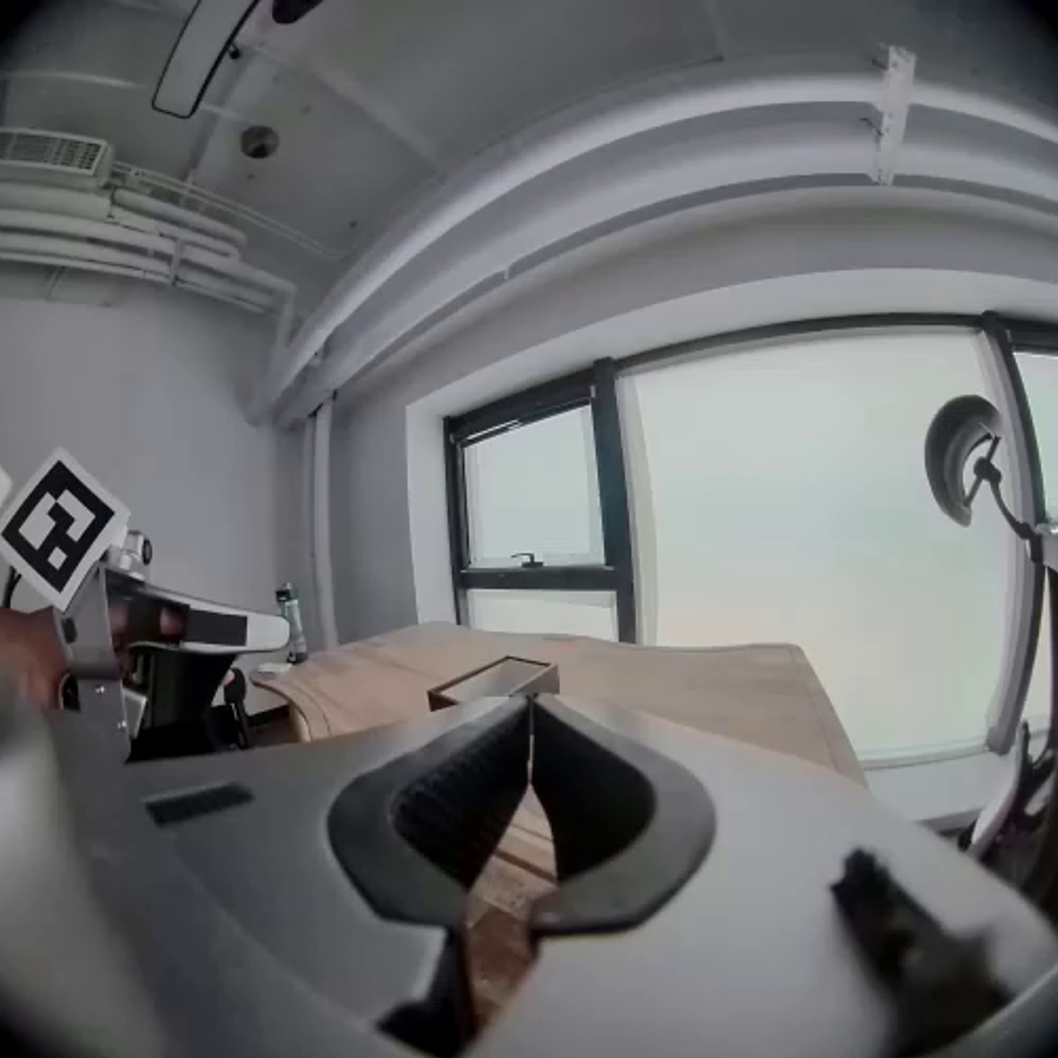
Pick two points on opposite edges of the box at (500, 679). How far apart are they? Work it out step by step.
Real size ≈ 22.6 cm
Opposite edges: (431, 689), (559, 671)
Size in the image = √((559 - 431)² + (689 - 671)²) = 129 px
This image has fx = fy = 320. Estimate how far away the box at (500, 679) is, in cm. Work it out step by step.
Depth = focal length × real size / size in the image = 320 × 22.6 / 129 = 56.1 cm
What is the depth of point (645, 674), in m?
0.68
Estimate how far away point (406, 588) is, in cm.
153.2
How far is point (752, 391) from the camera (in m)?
1.00
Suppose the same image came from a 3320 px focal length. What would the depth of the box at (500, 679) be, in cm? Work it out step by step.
Depth = focal length × real size / size in the image = 3320 × 22.6 / 129 = 581.6 cm
